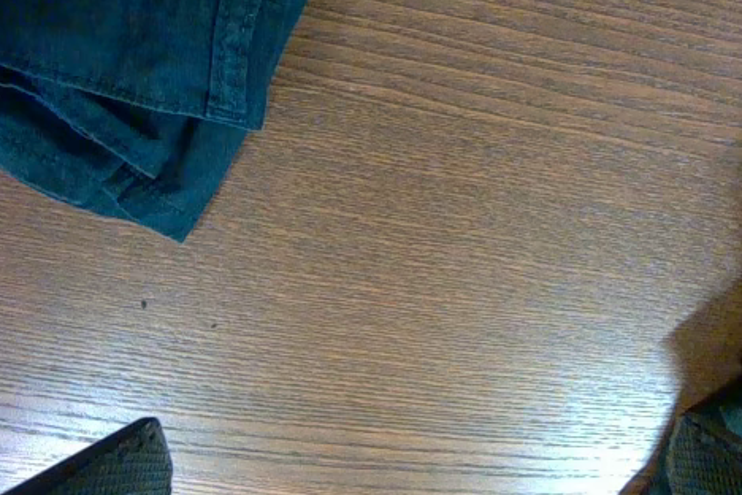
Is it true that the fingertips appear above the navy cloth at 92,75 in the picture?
No.
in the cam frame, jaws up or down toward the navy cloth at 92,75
Move the hand up.
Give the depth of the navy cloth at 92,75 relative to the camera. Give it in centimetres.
Looks like 16.0 cm.
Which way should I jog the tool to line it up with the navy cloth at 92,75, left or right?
The navy cloth at 92,75? left.
